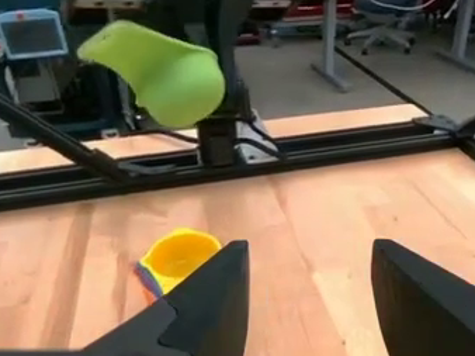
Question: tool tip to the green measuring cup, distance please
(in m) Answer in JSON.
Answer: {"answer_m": 0.206}

